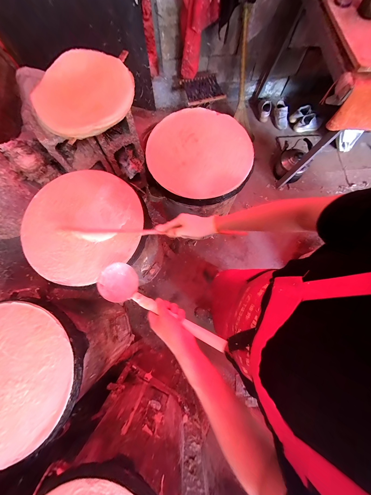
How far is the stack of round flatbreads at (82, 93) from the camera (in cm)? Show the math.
Edge pixels: (30, 93), (134, 93)
Real size ≈ 40.8 cm
Size in pixels = 134 − 30 = 104 px
Focal length ≈ 180 px
Distance = focal length × real size ÷ size in pixels = 180 × 40.8 ÷ 104 = 70.6 cm
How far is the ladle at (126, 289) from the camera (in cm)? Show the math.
Edge pixels: (96, 283), (226, 342)
Real size ≈ 31.2 cm
Size in pixels = √((226 − 96)² + (342 − 283)²) = 143 px
Distance = focal length × real size ÷ size in pixels = 180 × 31.2 ÷ 143 = 39.3 cm
